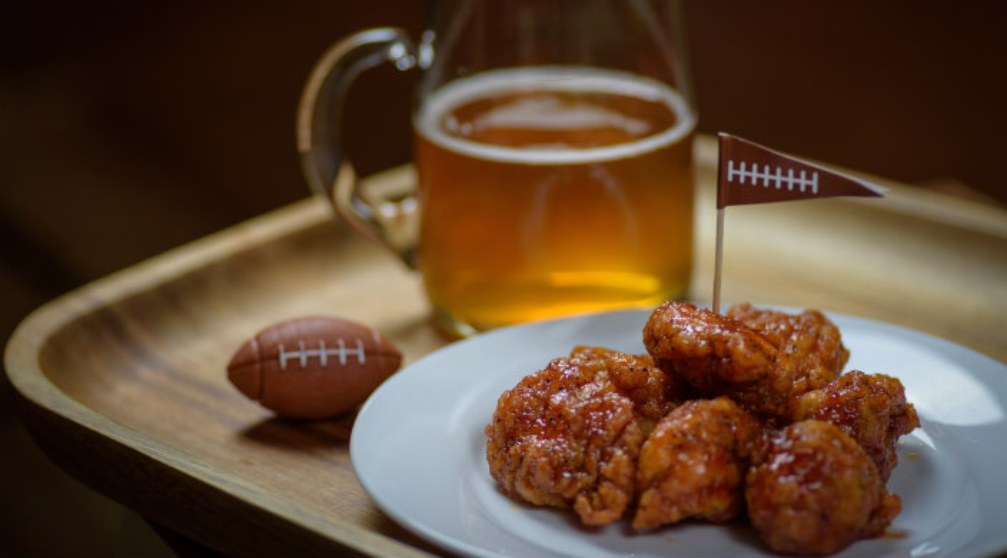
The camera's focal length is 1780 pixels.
[INFO] the pennant flag located at (771,185) z distance from camera: 490 mm.
[INFO] width of the pennant flag located at (771,185): 47 mm.
[INFO] point-to-point distance the mug handle located at (329,150)–the pennant flag located at (771,185): 181 mm.
